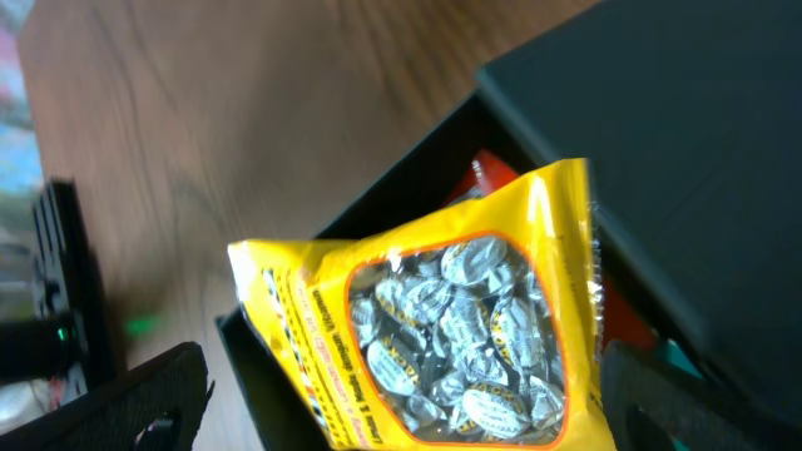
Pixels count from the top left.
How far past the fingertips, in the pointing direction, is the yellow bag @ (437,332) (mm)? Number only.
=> 51
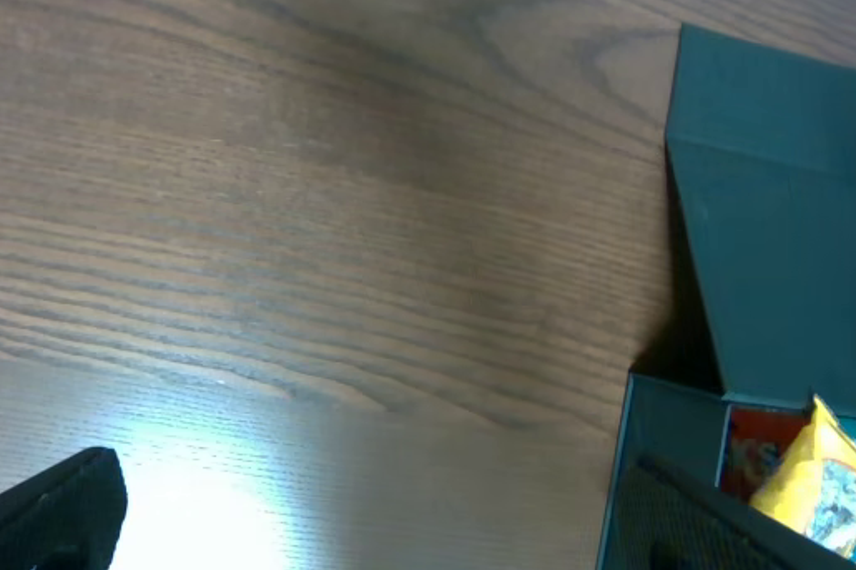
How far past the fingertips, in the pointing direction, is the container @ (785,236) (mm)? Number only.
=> 260
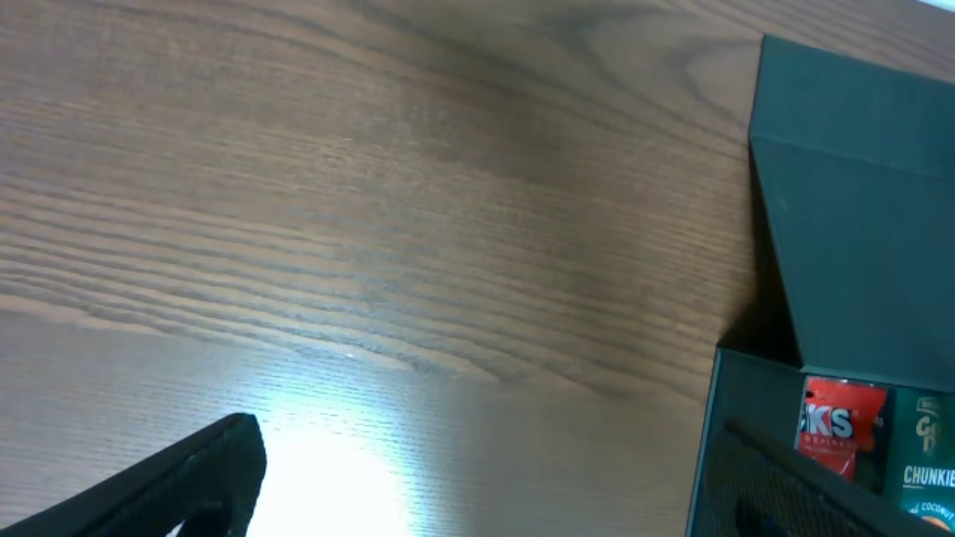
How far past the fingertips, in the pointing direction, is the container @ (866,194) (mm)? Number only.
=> 286
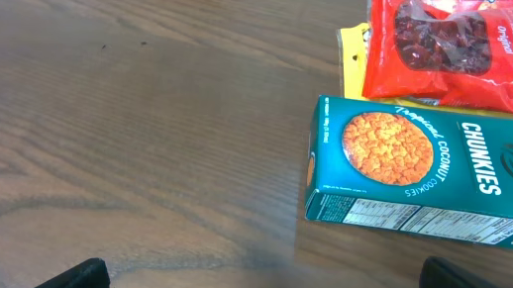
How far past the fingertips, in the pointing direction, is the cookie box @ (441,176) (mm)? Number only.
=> 95
